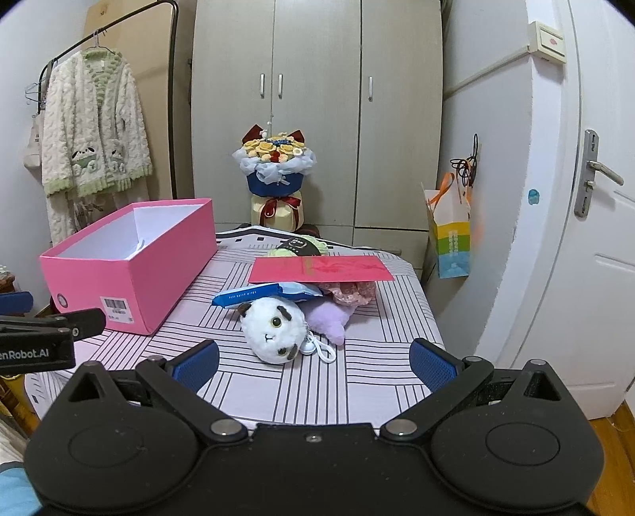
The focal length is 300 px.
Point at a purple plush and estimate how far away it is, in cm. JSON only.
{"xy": [327, 318], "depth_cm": 36.0}
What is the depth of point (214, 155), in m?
1.120
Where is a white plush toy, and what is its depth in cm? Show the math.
Position in the image: (276, 330)
Opposite edges: (258, 356), (304, 318)
Size in pixels = sqrt((304 - 258)**2 + (356 - 318)**2) = 60 px
Real size ~ 6.5 cm
Depth = focal length * real size / size in pixels = 300 * 6.5 / 60 = 32.5 cm
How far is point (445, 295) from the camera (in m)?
1.046
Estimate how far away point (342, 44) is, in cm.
89.9
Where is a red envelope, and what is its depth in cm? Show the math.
Position in the image: (305, 269)
Opposite edges: (252, 270), (386, 267)
Size in pixels = sqrt((386 - 252)**2 + (270 - 267)**2) = 134 px
Real size ~ 17.5 cm
Depth = focal length * real size / size in pixels = 300 * 17.5 / 134 = 39.2 cm
